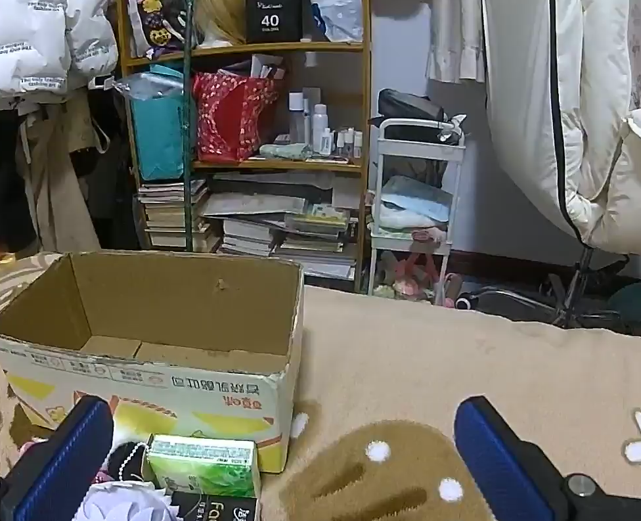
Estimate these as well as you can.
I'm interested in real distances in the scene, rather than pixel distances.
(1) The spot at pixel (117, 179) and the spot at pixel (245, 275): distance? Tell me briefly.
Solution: Approximately 42.0 in.
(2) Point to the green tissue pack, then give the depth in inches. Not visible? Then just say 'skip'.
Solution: (203, 464), 9.5 in
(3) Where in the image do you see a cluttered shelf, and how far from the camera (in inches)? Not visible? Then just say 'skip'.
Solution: (246, 110), 40.1 in
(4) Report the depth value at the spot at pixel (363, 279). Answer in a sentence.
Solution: The camera is 46.7 in from the spot at pixel (363, 279).
